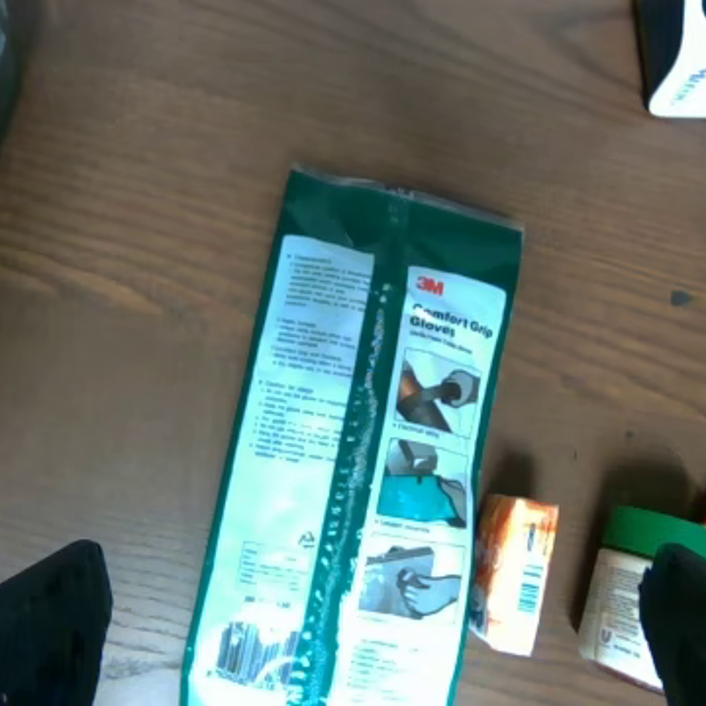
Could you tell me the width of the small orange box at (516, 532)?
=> Something like 3.5 centimetres.
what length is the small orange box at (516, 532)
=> around 7.5 centimetres
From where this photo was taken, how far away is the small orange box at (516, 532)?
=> Looks like 32.1 centimetres.
